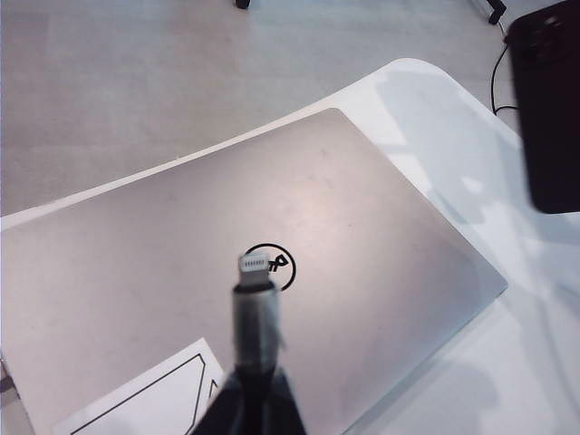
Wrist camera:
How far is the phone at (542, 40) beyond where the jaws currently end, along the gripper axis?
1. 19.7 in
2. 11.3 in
2
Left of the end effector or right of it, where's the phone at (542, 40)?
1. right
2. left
1
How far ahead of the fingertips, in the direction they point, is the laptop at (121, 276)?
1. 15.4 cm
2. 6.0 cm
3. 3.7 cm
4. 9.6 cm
1
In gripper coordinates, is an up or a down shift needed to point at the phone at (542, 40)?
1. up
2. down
1
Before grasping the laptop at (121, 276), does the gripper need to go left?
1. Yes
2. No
1
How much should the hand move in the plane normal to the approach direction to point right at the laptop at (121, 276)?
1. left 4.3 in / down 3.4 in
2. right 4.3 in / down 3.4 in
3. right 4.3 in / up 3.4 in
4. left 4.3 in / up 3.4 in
1
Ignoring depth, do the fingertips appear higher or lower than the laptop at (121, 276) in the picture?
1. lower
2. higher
1
